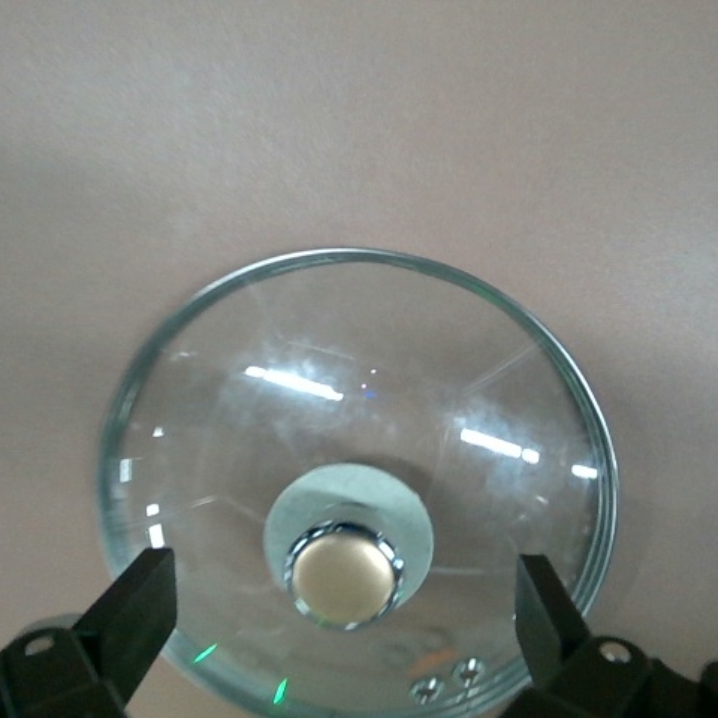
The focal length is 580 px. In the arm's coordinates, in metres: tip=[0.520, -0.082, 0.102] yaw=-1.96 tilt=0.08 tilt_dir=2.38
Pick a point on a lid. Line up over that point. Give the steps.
Lid: pixel (350, 433)
Spot straight below the gripper: (361, 495)
Gap right in the image ≈ -0.007 m
Gap up in the image ≈ 0.015 m
Image right, in the arm's axes = (cos(yaw), sin(yaw)) = (cos(-1.96), sin(-1.96)) = (-0.379, -0.925)
Image up, in the arm's axes = (-sin(yaw), cos(yaw)) = (0.925, -0.379)
Move = gap right · image right + gap up · image up = -0.007 · (-0.379, -0.925) + 0.015 · (0.925, -0.379) = (0.017, 0.001) m
Goal = tip + move = (0.520, -0.082) + (0.017, 0.001) = (0.537, -0.081) m
Distance to move = √(0.017² + 0.001²) = 0.017 m
Lined up before the move (within 0.02 m)? 0.017 < 0.02, so yes
